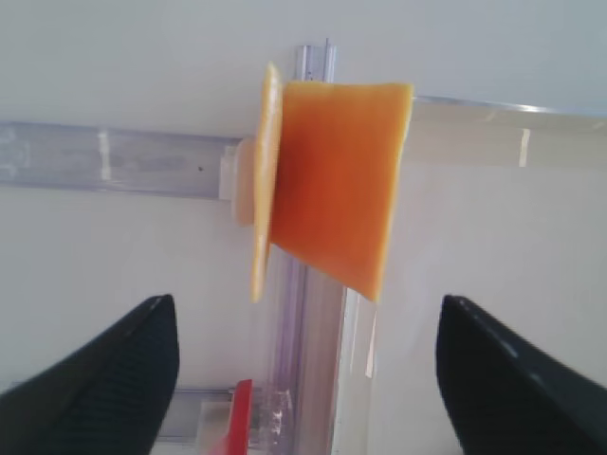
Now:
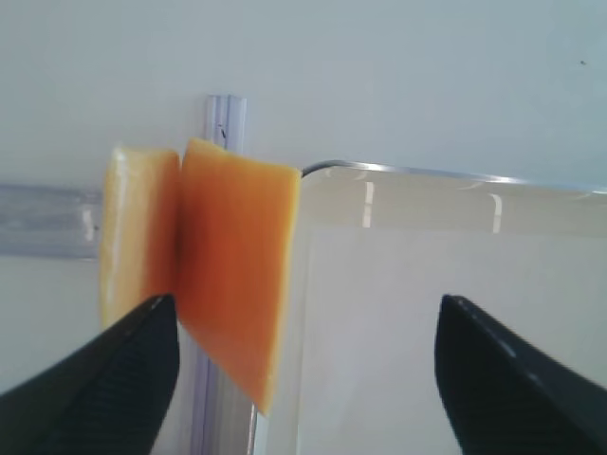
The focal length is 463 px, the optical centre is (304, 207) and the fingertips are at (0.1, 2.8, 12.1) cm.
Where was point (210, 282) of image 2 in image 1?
[314, 203]
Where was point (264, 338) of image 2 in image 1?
[373, 237]
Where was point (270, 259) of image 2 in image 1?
[380, 168]
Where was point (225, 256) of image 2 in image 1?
[331, 176]
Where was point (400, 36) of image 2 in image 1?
out of view
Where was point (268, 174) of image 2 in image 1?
[380, 93]
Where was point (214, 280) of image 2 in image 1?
[319, 199]
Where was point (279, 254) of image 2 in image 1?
[390, 161]
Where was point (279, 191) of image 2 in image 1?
[392, 106]
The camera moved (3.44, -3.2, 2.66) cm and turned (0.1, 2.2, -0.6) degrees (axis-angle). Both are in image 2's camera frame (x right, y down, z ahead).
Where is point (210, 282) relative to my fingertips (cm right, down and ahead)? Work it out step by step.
In image 1: (314, 203)
Lens distortion: small
Without the rotation = (314, 203) rotated by (-0.1, -2.2, 0.6) degrees = (296, 204)
Parallax in x = 296 - 210 = 86 px
Pixels from centre = 296 - 304 = -8 px
Depth = (focal length × move right - pixels from centre × move ahead) / parallax = (463 × 3.44 - (-8) × 2.66) / 86 = (1592.72 - (-21.28)) / 86 = 1614 / 86 = 18.8 cm
Right of the camera = (x - centre x) × depth / focal length = (210 - 304) × 18.8 / 463 = -3.8 cm
Down from the camera = (y - centre y) × depth / focal length = (282 - 207) × 18.8 / 463 = 3.0 cm
Offset = (right, down, depth) - fingertips = (-3.8, 3.0, 18.8) - (0.1, 2.8, 12.1) = (-3.9, 0.2, 6.7) cm
If I closed now, would that point be between the fingertips? no
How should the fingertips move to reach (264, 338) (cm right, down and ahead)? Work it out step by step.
In image 1: (373, 237)
Lens distortion: small
Without the rotation = (373, 237) rotated by (-0.1, -2.2, 0.6) degrees = (355, 238)
Parallax in y = 238 - 338 = -100 px
Pixels from centre = 238 - 207 = 31 px
Depth = (focal length × move down - pixels from centre × move ahead) / parallax = (463 × (-3.2) - 31 × 2.66) / (-100) = (-1481.6 - 82.46) / (-100) = -1564.06 / (-100) = 15.6 cm
Right of the camera = (x - centre x) × depth / focal length = (264 - 304) × 15.6 / 463 = -1.3 cm
Down from the camera = (y - centre y) × depth / focal length = (338 - 207) × 15.6 / 463 = 4.4 cm
Offset = (right, down, depth) - fingertips = (-1.3, 4.4, 15.6) - (0.1, 2.8, 12.1) = (-1.4, 1.6, 3.5) cm
If I closed now, would that point be between the fingertips? no
